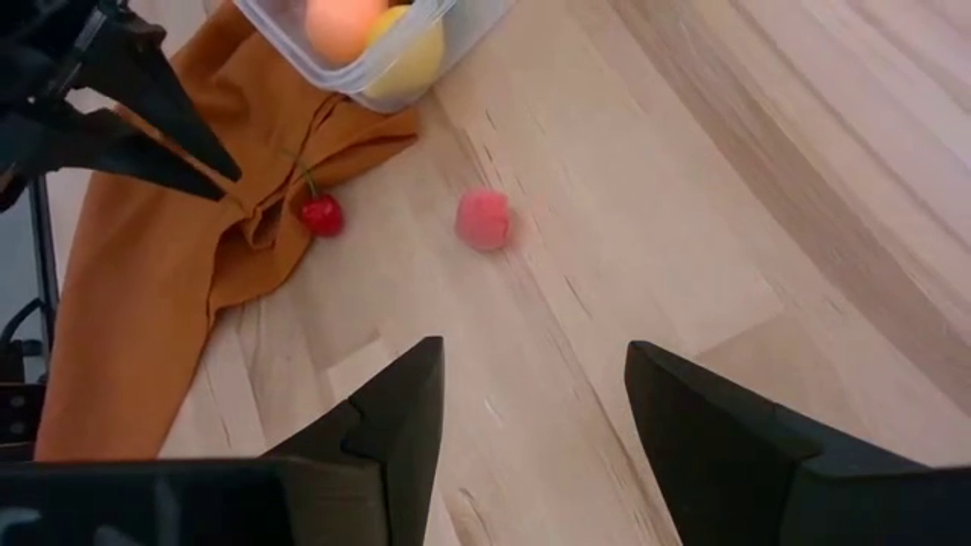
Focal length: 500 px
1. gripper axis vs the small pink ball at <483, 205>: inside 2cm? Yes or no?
Yes
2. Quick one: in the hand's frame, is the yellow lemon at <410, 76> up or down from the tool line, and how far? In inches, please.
2.5 up
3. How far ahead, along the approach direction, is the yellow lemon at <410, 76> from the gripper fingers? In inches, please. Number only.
8.2
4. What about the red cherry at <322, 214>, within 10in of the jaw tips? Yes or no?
Yes
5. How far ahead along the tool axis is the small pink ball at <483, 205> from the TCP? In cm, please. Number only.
15.3
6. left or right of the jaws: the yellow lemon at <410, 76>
left
